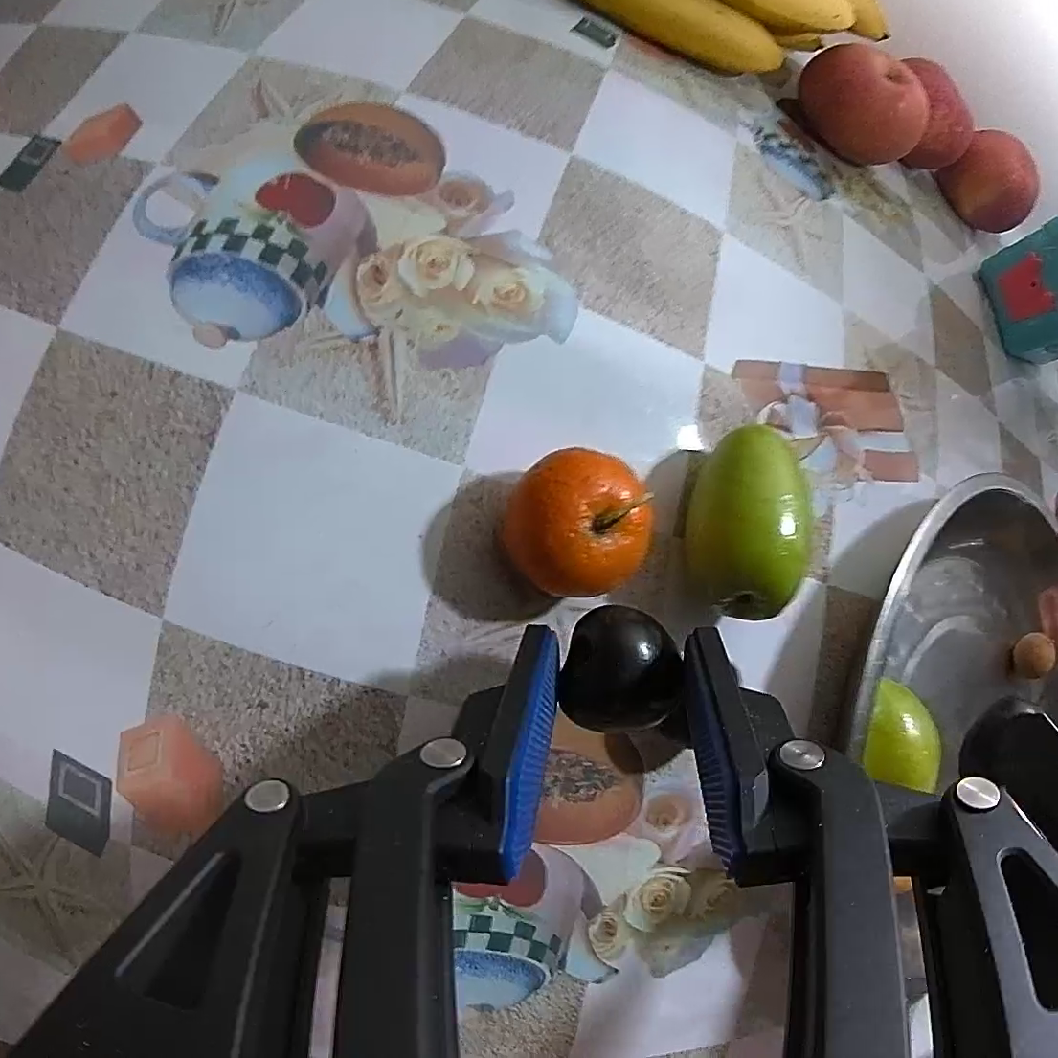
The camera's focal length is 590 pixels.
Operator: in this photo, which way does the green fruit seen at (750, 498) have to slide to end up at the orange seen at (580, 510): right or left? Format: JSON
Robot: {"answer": "left"}
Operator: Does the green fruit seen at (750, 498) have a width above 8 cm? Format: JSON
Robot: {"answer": false}
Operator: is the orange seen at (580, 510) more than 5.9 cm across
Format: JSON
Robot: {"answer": false}
